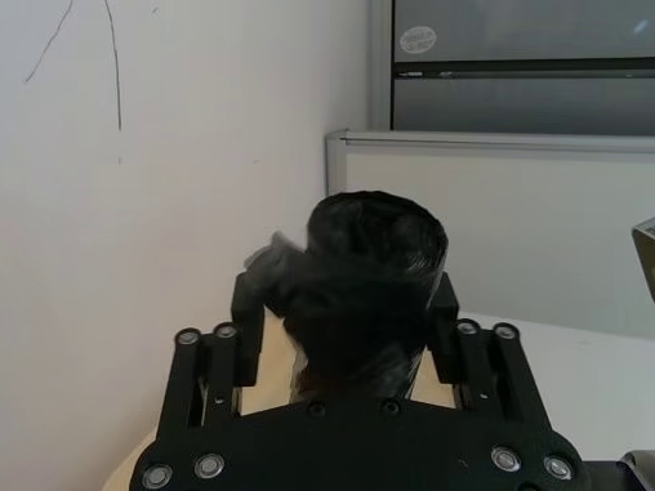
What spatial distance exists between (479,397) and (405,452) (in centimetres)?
3.7

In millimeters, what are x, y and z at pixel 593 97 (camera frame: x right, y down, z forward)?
(506, -282, 962)

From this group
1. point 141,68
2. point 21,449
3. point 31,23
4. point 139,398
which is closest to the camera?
point 31,23

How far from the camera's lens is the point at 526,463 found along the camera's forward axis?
107 millimetres

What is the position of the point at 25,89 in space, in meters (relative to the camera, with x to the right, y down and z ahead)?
(-0.184, -0.095, 0.306)

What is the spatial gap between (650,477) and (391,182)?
2.070ft

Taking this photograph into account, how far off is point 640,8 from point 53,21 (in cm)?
96.7

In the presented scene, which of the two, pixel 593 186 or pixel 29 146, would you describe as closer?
pixel 29 146

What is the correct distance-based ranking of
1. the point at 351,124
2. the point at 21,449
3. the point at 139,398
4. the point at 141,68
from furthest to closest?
the point at 351,124
the point at 139,398
the point at 141,68
the point at 21,449

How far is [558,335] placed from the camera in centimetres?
67.8

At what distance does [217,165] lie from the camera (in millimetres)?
523

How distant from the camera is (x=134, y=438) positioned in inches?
18.09

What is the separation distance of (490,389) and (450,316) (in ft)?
0.092

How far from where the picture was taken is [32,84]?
310 millimetres

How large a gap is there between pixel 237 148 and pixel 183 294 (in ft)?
0.561

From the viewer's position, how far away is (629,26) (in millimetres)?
906

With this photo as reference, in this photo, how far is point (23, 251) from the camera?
321 mm

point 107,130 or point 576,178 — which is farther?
point 576,178

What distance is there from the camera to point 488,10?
0.955m

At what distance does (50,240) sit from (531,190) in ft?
2.152

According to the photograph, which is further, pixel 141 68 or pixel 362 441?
pixel 141 68

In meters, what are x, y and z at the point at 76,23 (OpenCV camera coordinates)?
(-0.167, -0.148, 0.334)

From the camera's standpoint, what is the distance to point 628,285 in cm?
77.3
